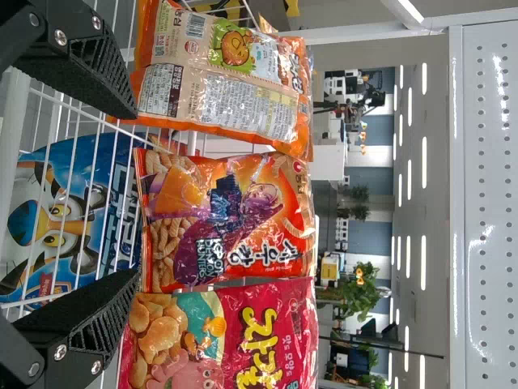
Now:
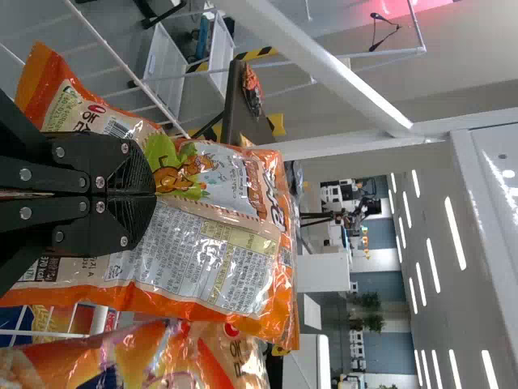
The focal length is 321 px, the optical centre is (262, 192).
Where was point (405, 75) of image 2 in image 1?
out of view
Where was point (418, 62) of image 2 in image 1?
out of view
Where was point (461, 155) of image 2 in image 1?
[452, 45]
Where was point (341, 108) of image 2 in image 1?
out of view
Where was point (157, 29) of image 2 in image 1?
out of view
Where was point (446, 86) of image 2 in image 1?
out of view
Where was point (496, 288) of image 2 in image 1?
[450, 133]
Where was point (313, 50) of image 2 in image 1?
out of view
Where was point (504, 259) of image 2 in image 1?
[460, 116]
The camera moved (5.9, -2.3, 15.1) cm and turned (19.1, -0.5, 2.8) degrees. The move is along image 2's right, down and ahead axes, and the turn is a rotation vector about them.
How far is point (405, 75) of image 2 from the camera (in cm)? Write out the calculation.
Match in image 1: out of view, so can't triangulate
Estimated depth ~ 169.5 cm
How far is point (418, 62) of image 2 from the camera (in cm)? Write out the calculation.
Match in image 1: out of view, so can't triangulate
Estimated depth ~ 168.2 cm
